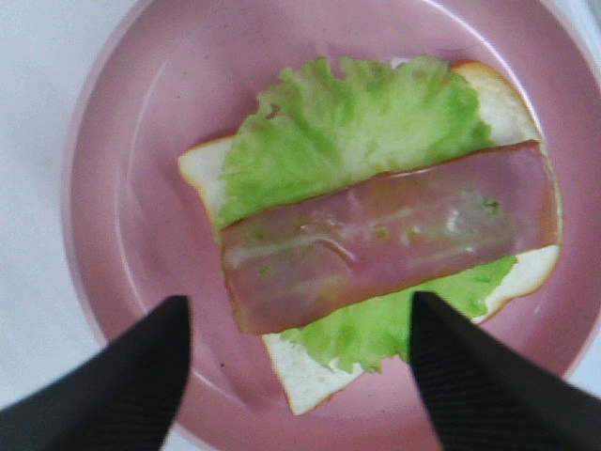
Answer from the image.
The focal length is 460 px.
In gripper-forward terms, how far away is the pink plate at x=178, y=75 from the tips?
Looks like 7.9 centimeters.
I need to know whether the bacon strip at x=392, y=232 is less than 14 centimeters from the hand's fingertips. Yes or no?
Yes
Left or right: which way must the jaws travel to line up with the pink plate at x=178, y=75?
Easy: left.
